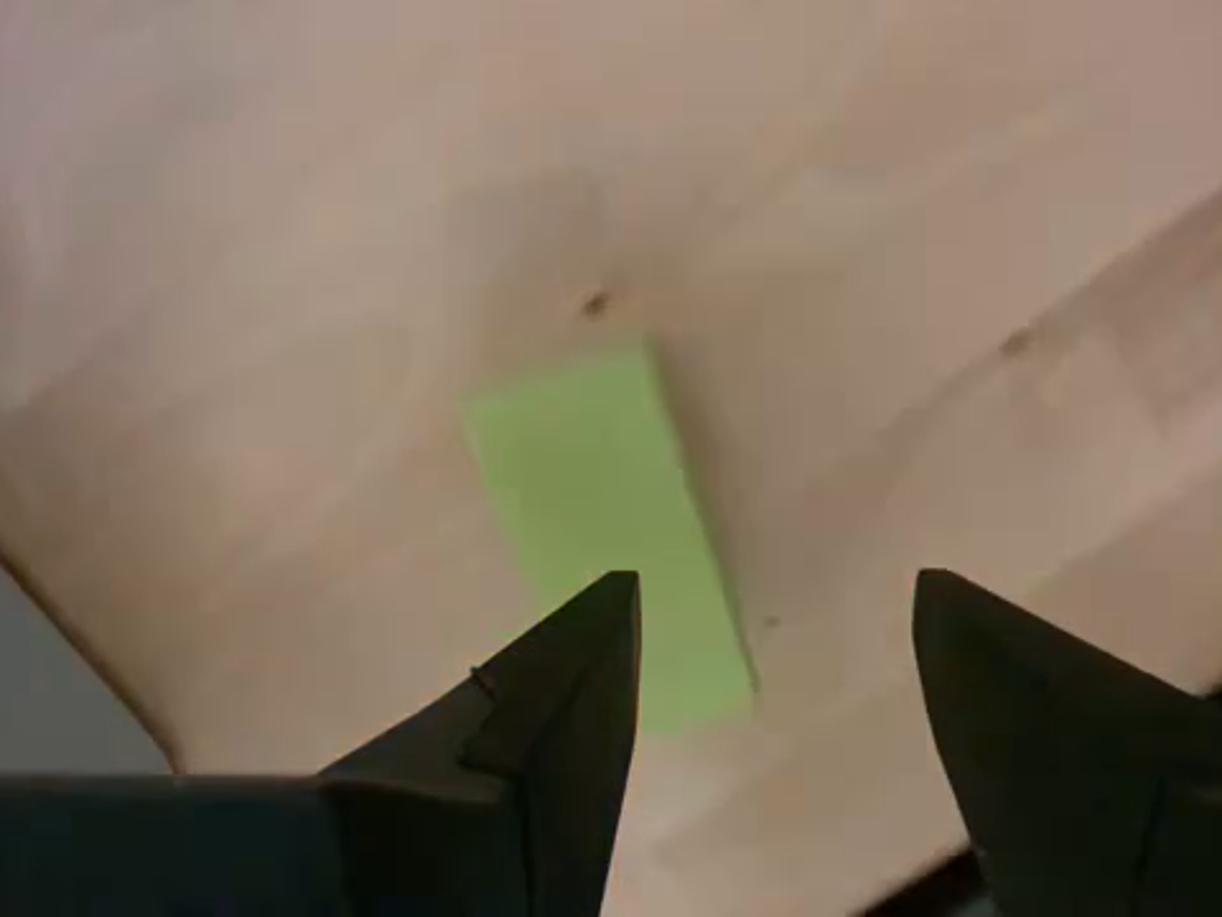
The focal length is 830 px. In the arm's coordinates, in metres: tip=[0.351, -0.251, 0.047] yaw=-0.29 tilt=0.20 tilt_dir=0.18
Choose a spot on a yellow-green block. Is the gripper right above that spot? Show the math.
Yellow-green block: at (607, 533)
Going straight down, the gripper lands at: (712, 525)
Offset right in the picture ≈ -0.017 m
Offset up in the picture ≈ -0.001 m
Picture right, in the arm's axes = (cos(yaw), sin(yaw)) = (cos(-0.29), sin(-0.29)) = (0.958, -0.286)
Picture up, in the arm's axes = (-sin(yaw), cos(yaw)) = (0.286, 0.958)
Move = offset right * picture right + offset up * picture up = -0.017 * (0.958, -0.286) + (-0.001) * (0.286, 0.958) = (-0.017, 0.004) m
New position = tip + move = (0.351, -0.251) + (-0.017, 0.004) = (0.334, -0.247) m
Length of the move = sqrt((-0.017)^2 + 0.004^2) = 0.017 m
Lined up (within 0.02 m)? 0.017 < 0.02, so yes
